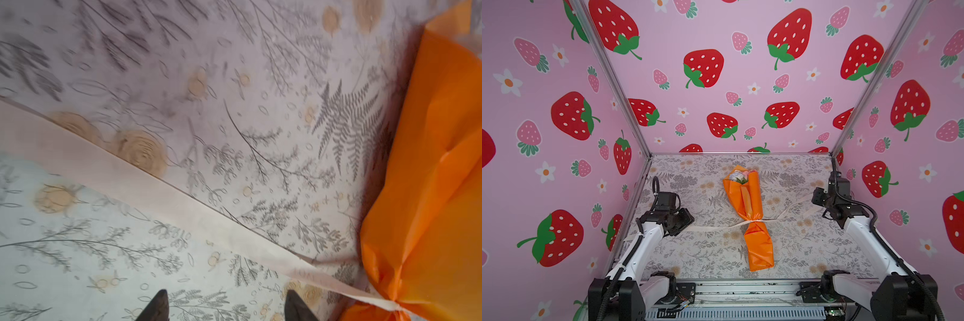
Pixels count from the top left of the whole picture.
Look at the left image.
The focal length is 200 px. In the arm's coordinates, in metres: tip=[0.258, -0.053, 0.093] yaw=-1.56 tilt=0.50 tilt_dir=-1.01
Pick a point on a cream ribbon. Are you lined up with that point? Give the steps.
Cream ribbon: pixel (159, 193)
Going straight down, the gripper lands at: (181, 228)
Gap right in the image: about -0.016 m
Gap up in the image: about 0.030 m
Image right, in the arm's axes = (cos(yaw), sin(yaw)) = (cos(-1.56), sin(-1.56)) = (0.011, -1.000)
Image up, in the arm's axes = (-sin(yaw), cos(yaw)) = (1.000, 0.011)
Move = gap right * image right + gap up * image up = -0.016 * (0.011, -1.000) + 0.030 * (1.000, 0.011) = (0.030, 0.016) m
New position = tip + move = (0.258, -0.053) + (0.030, 0.016) = (0.288, -0.037) m
Length of the move = sqrt(0.030^2 + 0.016^2) = 0.034 m
Lined up (within 0.02 m)? 0.034 >= 0.02, so no
